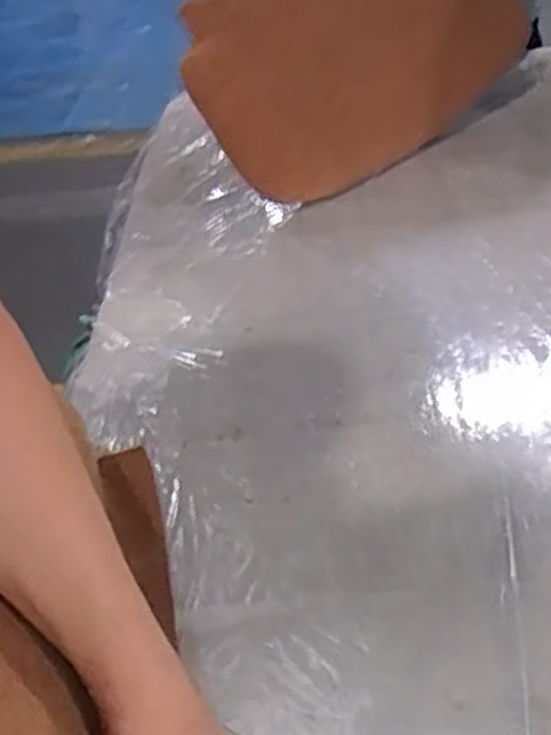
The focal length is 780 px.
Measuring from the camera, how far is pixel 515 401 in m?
0.65

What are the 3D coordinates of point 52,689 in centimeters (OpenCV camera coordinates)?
(-11.6, 16.8, 41.3)

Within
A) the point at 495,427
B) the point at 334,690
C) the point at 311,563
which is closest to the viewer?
the point at 334,690

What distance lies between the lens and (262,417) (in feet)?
2.23

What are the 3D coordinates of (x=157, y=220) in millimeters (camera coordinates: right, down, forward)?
(-137, -172, 948)

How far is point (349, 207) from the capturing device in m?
0.93

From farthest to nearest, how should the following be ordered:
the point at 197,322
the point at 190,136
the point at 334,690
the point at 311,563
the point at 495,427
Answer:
the point at 190,136
the point at 197,322
the point at 495,427
the point at 311,563
the point at 334,690

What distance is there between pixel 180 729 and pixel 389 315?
467 mm

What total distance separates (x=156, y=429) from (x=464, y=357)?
0.28 meters

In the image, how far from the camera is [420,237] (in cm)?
86.5

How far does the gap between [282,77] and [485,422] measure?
19.49 inches

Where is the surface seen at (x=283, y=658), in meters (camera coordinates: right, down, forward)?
(0.005, 0.192, 0.510)

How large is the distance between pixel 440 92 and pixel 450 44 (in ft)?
0.18

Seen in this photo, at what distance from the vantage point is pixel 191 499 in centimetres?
62.6

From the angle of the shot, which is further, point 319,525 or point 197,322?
point 197,322

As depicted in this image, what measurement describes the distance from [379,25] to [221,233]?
306 millimetres

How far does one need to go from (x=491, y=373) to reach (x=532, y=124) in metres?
0.51

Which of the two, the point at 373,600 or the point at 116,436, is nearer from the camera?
the point at 373,600

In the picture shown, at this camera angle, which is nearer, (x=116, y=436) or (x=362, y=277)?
(x=116, y=436)

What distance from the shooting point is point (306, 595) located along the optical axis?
54.2 centimetres

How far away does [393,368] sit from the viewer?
2.303 ft

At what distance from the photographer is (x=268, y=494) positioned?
0.61 metres

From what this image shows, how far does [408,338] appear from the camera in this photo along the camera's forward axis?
2.395 feet
